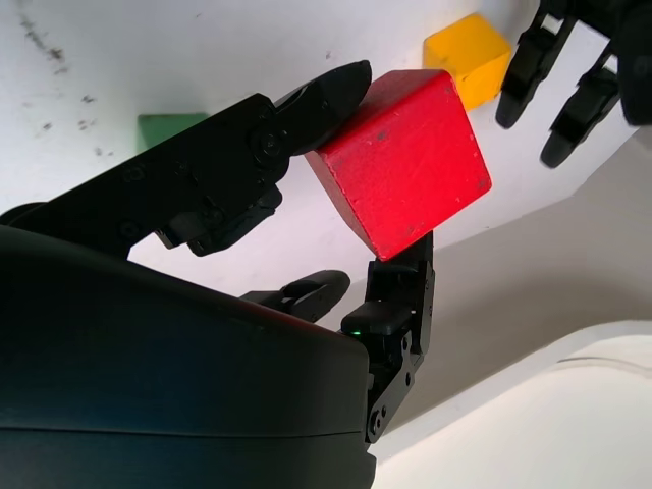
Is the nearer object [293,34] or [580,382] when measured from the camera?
[293,34]

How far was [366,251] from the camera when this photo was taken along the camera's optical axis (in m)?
0.620

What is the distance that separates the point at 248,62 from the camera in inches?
10.16

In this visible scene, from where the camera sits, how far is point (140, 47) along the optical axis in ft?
0.719

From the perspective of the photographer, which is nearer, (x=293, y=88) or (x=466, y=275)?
(x=293, y=88)

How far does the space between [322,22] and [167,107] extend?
114 millimetres

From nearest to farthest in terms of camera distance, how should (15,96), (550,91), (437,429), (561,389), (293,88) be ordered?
1. (15,96)
2. (293,88)
3. (550,91)
4. (437,429)
5. (561,389)

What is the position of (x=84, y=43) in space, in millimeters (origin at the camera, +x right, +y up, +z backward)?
(-130, 105, -205)

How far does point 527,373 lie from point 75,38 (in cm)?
88.4

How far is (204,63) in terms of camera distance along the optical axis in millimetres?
245

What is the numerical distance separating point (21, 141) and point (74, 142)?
0.027m

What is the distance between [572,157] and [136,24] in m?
0.720

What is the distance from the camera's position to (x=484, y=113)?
17.32 inches

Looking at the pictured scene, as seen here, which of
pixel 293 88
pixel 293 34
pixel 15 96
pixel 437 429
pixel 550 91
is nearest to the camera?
pixel 15 96

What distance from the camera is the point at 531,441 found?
871mm

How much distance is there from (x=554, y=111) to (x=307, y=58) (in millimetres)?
382

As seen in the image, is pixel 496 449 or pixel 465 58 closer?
pixel 465 58

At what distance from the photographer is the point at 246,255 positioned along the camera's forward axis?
464 mm

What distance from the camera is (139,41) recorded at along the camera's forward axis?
0.216 meters

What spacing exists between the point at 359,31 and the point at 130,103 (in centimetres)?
15.8

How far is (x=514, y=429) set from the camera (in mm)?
868

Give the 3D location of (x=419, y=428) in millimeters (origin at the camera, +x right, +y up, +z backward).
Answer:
(162, -349, -761)

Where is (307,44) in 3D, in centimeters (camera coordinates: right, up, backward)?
(-1.8, 13.5, -26.7)
